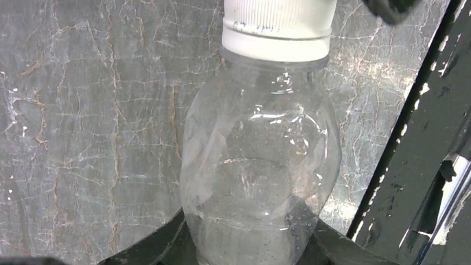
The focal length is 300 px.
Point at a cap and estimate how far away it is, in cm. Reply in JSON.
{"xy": [276, 30], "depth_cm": 7.0}
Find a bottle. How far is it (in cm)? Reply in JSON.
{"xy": [262, 141], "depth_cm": 8.4}
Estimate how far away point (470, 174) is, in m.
0.229
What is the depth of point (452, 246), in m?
0.241
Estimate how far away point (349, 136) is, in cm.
23.2
